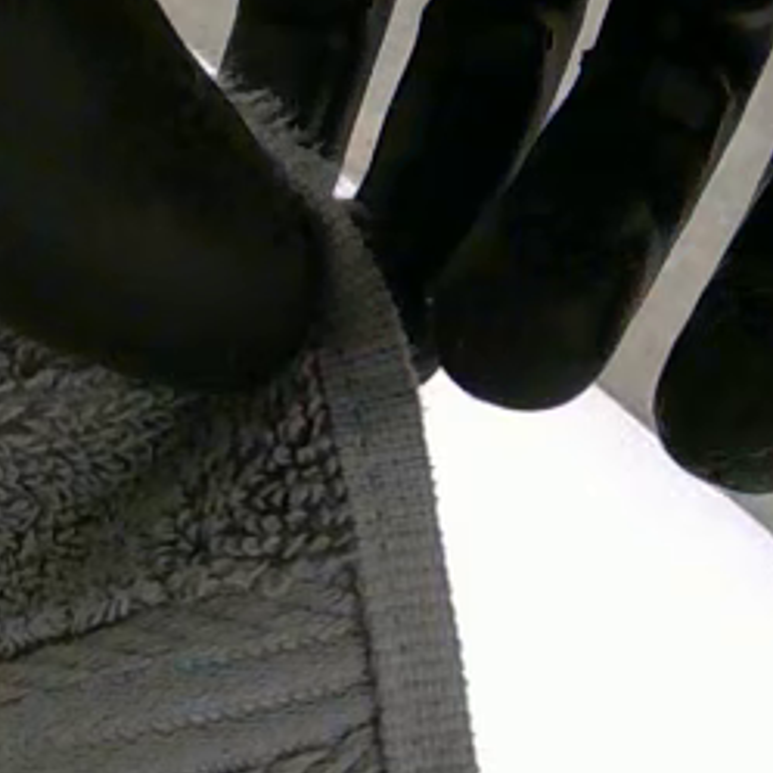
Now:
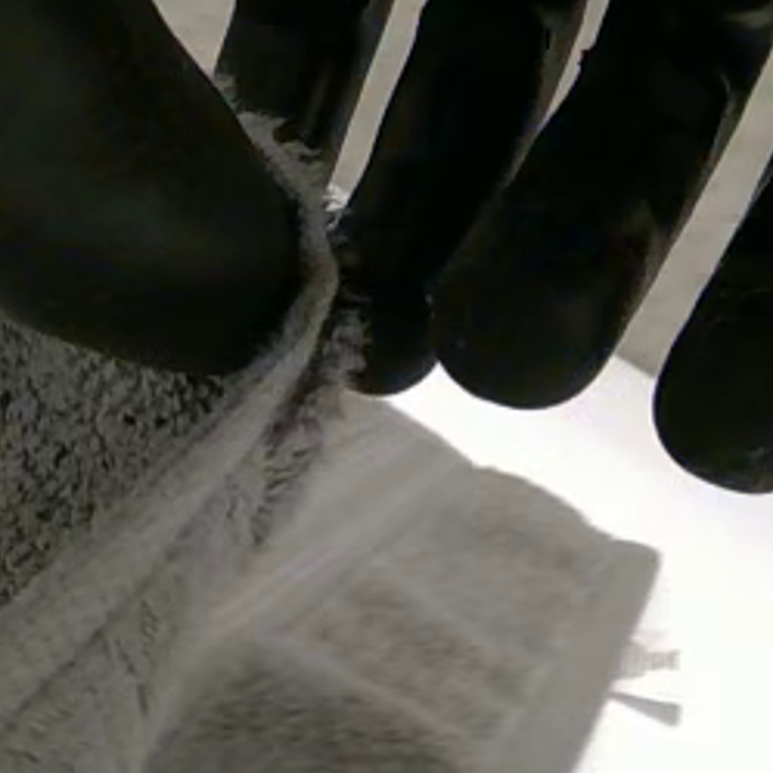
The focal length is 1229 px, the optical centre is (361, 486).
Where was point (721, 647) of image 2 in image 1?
out of view
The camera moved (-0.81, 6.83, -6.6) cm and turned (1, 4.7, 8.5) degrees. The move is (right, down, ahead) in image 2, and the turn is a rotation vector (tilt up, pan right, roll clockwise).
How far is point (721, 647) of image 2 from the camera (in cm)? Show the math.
Same point in image 1: out of view, so can't triangulate
Depth by eye: about 45.3 cm
